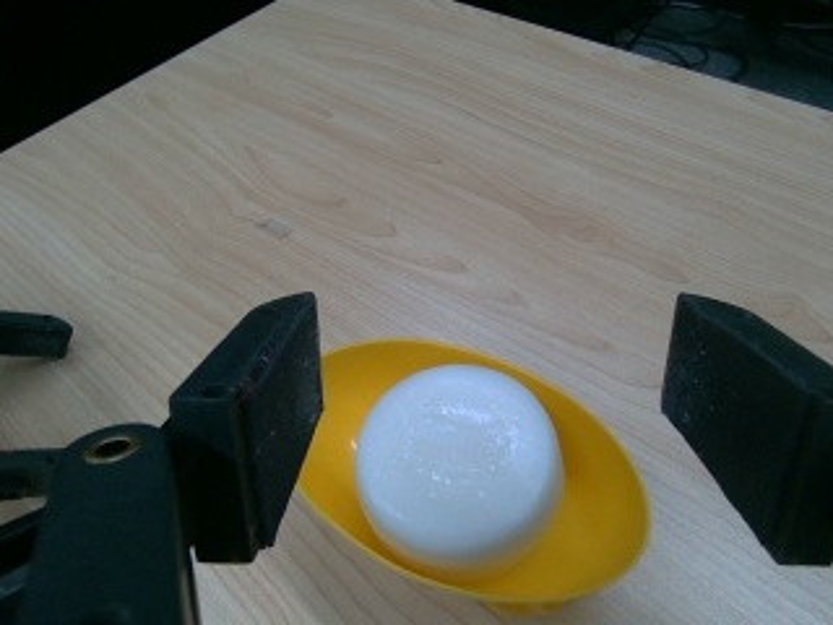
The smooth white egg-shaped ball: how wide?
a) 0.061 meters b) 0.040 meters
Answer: a
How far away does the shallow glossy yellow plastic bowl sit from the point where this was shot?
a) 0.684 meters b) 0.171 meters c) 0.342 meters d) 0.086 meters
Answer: b
